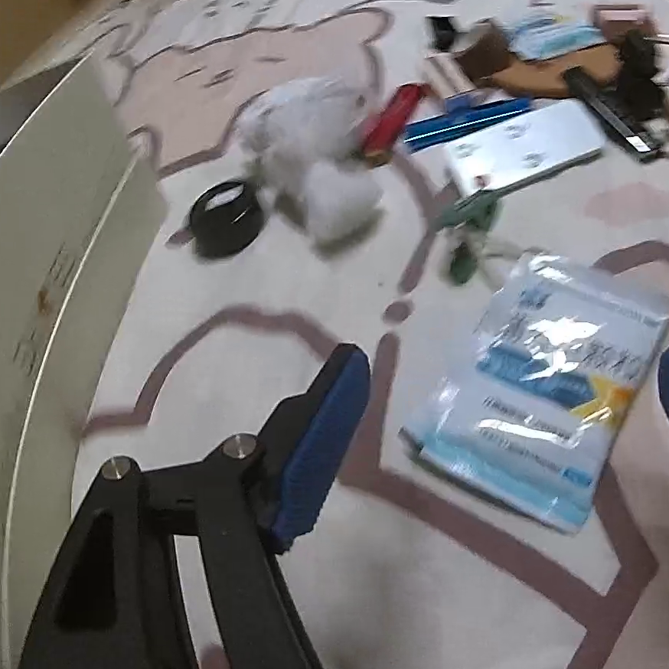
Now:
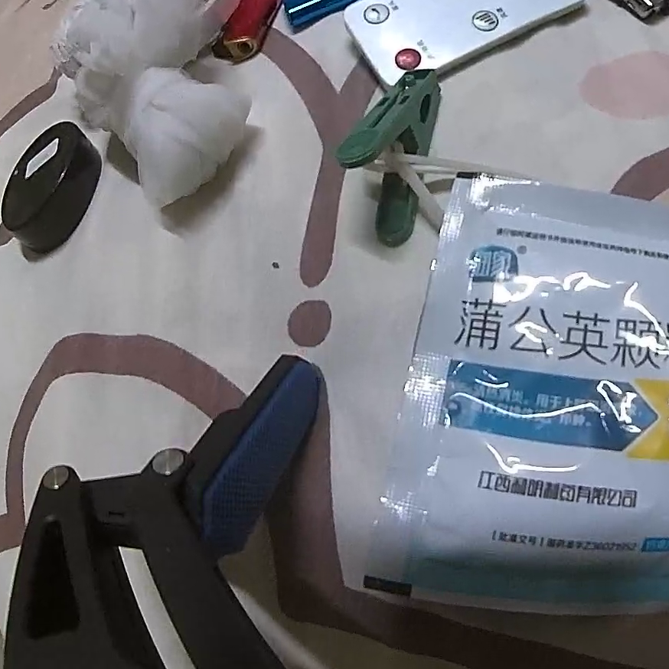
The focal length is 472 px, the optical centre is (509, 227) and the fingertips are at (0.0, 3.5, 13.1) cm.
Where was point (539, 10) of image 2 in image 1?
[568, 155]
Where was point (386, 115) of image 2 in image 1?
[463, 208]
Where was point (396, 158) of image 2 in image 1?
[467, 235]
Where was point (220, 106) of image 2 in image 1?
[363, 192]
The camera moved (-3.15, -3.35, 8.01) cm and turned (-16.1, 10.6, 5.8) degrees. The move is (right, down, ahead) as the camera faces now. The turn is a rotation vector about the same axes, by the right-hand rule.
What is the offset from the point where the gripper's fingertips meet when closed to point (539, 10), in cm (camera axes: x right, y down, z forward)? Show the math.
In image 1: (568, 155)
Lens distortion: large, but it has little effect on this depth
Corrected for the turn = (568, 155) rotated by (16.1, -10.6, -5.8) degrees = (466, 8)
Parallax in x = 466 - 539 = -73 px
Pixels from centre = 466 - 509 = -43 px
Depth = (focal length * move right - pixels from centre * move ahead) / parallax = (472 * (-3.15) - (-43) * 8.01) / (-73) = (-1486.8 - (-344.43)) / (-73) = -1142.37 / (-73) = 15.6 cm
Right of the camera ≈ 1.1 cm
Down from the camera ≈ -7.8 cm
Offset = (right, down, depth) - fingertips = (1.1, -7.8, 15.6) - (0.0, 3.5, 13.1) = (1.1, -11.3, 2.5) cm
Would the fingertips close on that exact spot? no
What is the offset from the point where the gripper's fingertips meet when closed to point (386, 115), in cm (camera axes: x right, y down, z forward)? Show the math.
In image 1: (463, 208)
Lens distortion: too large to triangulate
Depth by eye ≈ 11.3 cm
Right of the camera ≈ -3.1 cm
Down from the camera ≈ -2.8 cm
Offset = (right, down, depth) - fingertips = (-3.1, -2.8, 11.3) - (0.0, 3.5, 13.1) = (-3.1, -6.3, -1.8) cm
Would the fingertips close on that exact spot? no
